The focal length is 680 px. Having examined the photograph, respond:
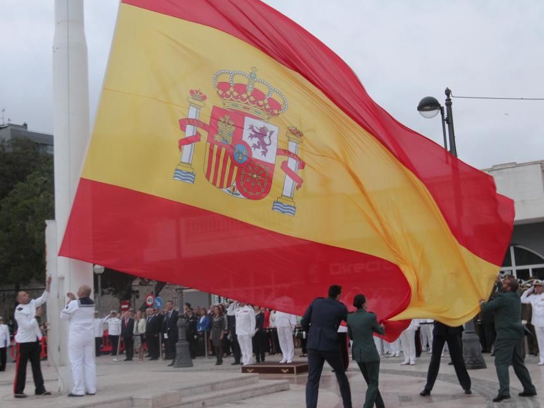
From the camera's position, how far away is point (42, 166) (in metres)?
49.5

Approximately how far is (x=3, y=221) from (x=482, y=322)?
1344 inches

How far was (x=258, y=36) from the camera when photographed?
10875 millimetres

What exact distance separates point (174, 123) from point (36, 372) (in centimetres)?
481

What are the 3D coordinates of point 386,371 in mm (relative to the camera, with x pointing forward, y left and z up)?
(16304, -2726, -3994)

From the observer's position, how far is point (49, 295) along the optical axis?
11099 mm

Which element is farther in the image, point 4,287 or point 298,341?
point 4,287

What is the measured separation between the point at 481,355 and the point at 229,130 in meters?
8.73

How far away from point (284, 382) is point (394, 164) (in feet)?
16.7

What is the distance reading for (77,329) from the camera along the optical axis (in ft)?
34.4

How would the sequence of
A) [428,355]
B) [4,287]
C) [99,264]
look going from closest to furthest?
[99,264], [428,355], [4,287]

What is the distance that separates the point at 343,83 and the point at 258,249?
10.6 ft

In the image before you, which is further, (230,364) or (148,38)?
(230,364)

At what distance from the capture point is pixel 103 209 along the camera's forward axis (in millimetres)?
9556

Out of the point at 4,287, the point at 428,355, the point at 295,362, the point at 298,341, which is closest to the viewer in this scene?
the point at 295,362

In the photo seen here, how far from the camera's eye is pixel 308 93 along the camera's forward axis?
10.9 meters

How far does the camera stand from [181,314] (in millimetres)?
19573

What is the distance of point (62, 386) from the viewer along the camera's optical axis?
1124 centimetres

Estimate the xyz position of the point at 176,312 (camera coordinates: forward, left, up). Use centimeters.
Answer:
(2520, 356, -403)

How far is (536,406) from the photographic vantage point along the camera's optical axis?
1005cm

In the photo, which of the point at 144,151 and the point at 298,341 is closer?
the point at 144,151

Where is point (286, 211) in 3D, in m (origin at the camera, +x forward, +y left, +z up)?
(10.33, -0.22, -0.12)

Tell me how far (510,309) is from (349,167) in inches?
130
